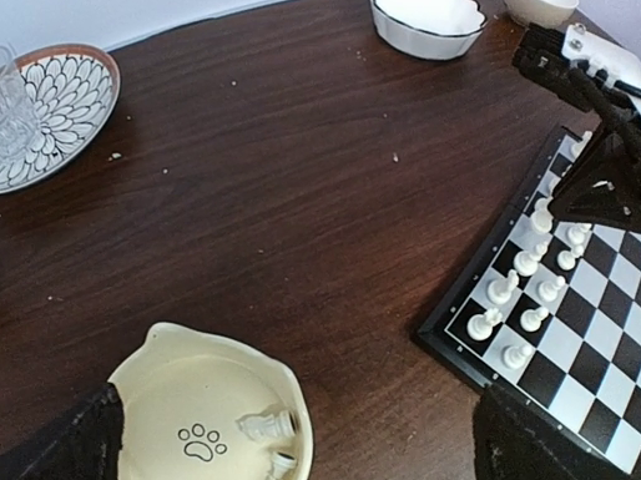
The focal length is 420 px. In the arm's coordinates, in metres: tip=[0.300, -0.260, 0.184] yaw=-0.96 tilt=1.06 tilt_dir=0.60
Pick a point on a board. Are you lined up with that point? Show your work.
Board: pixel (601, 377)
Where the gripper would land, going straight down: (293, 443)
Error right in the image ≈ 0.224 m
Error up in the image ≈ 0.020 m
Image right, in the arm's axes = (cos(yaw), sin(yaw)) = (cos(-0.96), sin(-0.96)) = (0.574, -0.819)
Image up, in the arm's axes = (-sin(yaw), cos(yaw)) = (0.819, 0.574)
Move = error right · image right + error up · image up = 0.224 · (0.574, -0.819) + 0.020 · (0.819, 0.574) = (0.145, -0.172) m
Goal = tip + move = (0.300, -0.260) + (0.145, -0.172) = (0.445, -0.432) m
Length of the move = √(0.145² + (-0.172)²) = 0.225 m
Lined up (within 0.02 m)? 0.225 ≥ 0.02, so no
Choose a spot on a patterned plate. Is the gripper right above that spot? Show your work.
Patterned plate: pixel (72, 79)
Where the gripper would land, going straight down: (293, 443)
Error right in the image ≈ -0.244 m
Error up in the image ≈ 0.328 m
Image right, in the arm's axes = (cos(yaw), sin(yaw)) = (cos(-0.96), sin(-0.96)) = (0.574, -0.819)
Image up, in the arm's axes = (-sin(yaw), cos(yaw)) = (0.819, 0.574)
Move = error right · image right + error up · image up = -0.244 · (0.574, -0.819) + 0.328 · (0.819, 0.574) = (0.129, 0.388) m
Goal = tip + move = (0.300, -0.260) + (0.129, 0.388) = (0.429, 0.128) m
Length of the move = √(0.129² + 0.388²) = 0.409 m
Lined up (within 0.02 m)? 0.409 ≥ 0.02, so no
